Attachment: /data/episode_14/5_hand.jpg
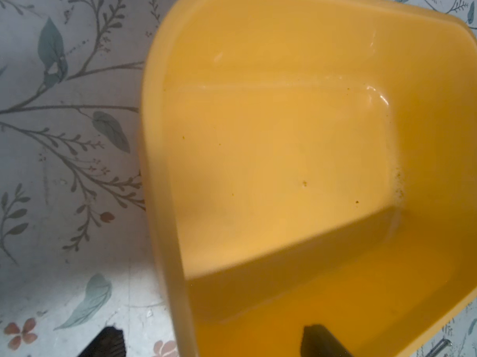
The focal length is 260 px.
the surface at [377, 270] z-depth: 201 mm
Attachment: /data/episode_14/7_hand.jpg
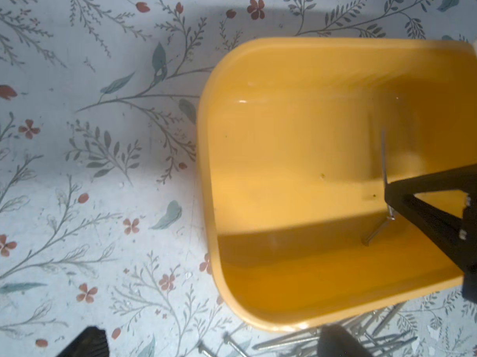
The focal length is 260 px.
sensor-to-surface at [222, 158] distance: 211 mm
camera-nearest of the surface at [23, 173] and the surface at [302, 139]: The surface at [23, 173]
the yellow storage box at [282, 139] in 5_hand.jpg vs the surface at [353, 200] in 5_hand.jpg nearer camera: The yellow storage box at [282, 139] in 5_hand.jpg
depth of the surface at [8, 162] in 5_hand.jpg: 102 mm
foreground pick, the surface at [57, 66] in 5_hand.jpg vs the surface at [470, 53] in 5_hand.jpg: The surface at [57, 66] in 5_hand.jpg
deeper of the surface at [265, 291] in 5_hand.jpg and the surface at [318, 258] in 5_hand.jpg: The surface at [318, 258] in 5_hand.jpg
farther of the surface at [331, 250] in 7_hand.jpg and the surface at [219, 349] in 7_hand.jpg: The surface at [331, 250] in 7_hand.jpg
